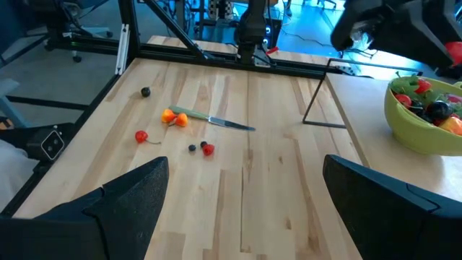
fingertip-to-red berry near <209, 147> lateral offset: Left by 53 mm
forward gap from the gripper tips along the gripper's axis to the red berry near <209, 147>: 352 mm
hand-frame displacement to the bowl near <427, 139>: Right by 245 mm, down by 62 mm and forward by 181 mm
